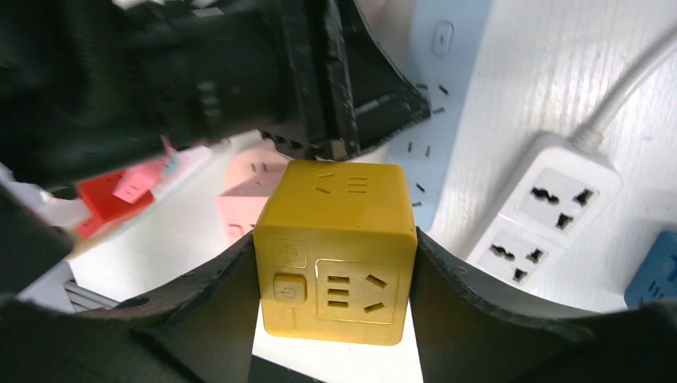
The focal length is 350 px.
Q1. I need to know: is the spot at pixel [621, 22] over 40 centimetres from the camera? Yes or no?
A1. no

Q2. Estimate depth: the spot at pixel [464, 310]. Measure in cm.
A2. roughly 8.0 centimetres

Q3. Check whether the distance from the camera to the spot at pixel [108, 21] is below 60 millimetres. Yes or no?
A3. no

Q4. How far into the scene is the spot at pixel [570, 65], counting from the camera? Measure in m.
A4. roughly 0.208 metres

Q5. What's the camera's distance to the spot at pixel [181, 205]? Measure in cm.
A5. roughly 41.3 centimetres

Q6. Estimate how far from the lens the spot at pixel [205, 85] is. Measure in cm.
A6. roughly 13.8 centimetres

